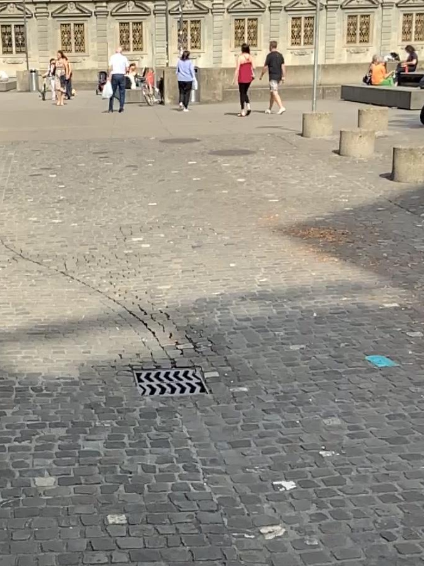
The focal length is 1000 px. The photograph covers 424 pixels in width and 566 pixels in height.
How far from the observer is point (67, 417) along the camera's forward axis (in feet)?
16.0

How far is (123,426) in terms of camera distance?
4.79 m

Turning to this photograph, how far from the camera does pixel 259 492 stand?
4.05m

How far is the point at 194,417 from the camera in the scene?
4939mm

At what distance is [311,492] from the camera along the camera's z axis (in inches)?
159

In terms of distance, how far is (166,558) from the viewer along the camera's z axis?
3.46m
